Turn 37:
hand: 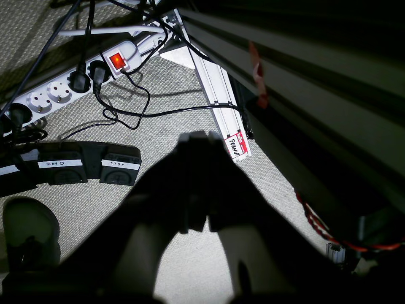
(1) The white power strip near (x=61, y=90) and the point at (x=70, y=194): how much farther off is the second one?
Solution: Just about 5.9 inches.
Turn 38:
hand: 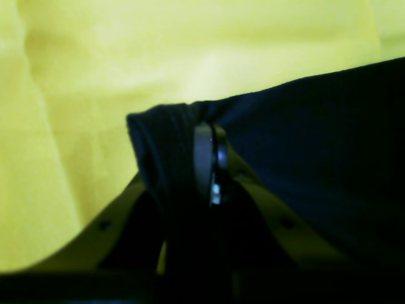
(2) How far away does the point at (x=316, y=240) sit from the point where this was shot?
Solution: Roughly 2.5 inches from the viewpoint.
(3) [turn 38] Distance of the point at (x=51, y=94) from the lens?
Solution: 4.5 inches from the camera.
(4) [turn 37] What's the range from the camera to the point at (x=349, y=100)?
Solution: Roughly 3.7 inches from the viewpoint.
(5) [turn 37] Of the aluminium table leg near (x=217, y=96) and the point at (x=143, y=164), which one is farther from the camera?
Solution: The point at (x=143, y=164) is the more distant one.
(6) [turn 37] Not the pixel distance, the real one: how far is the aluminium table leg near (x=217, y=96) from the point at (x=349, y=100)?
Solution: 17.3 inches
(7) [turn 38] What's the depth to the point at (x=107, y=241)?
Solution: Around 2.4 inches.
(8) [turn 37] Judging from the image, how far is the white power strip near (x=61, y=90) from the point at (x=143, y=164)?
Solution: ~10.1 inches
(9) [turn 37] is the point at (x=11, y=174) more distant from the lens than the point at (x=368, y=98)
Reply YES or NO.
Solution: YES.
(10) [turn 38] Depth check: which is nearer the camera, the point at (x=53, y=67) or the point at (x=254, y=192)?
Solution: The point at (x=254, y=192) is closer to the camera.
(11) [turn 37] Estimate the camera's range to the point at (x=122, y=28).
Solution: Roughly 15.7 inches from the viewpoint.
